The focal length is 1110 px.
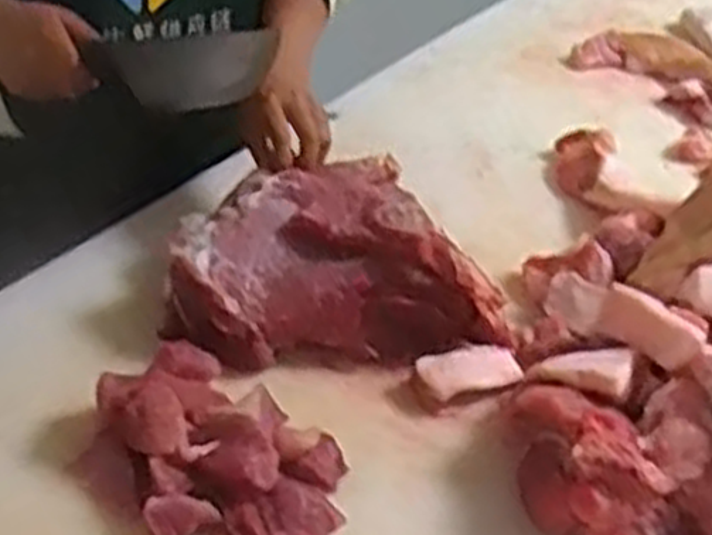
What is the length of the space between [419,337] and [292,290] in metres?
0.10

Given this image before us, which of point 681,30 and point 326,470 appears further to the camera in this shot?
point 681,30

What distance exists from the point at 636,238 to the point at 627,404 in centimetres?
16.8

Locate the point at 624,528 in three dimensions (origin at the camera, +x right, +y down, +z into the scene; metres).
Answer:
(0.166, 0.162, 0.688)

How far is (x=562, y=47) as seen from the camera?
4.315ft

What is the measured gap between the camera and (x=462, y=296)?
2.696ft

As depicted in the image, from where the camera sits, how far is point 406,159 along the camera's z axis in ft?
3.53

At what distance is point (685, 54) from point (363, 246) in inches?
22.45

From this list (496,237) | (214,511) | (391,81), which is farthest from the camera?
(391,81)

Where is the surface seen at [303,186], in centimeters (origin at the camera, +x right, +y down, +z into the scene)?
(-4.2, -6.5, 88.6)

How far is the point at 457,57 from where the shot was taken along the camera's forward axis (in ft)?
4.09

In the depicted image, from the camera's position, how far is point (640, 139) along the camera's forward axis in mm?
1134

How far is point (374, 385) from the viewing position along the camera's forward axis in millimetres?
835

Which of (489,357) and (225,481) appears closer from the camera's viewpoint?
(225,481)

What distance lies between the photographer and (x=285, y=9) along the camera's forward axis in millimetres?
1033

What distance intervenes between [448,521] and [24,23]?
486 mm

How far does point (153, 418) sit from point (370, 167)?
312mm

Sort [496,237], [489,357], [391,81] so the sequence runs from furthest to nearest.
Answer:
[391,81] → [496,237] → [489,357]

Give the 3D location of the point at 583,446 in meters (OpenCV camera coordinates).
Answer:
(0.142, 0.111, 0.691)

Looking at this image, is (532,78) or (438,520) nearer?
(438,520)

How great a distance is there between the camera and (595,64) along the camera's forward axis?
49.88 inches

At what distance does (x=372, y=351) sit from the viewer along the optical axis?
0.85 m

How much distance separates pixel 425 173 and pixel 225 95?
0.33m
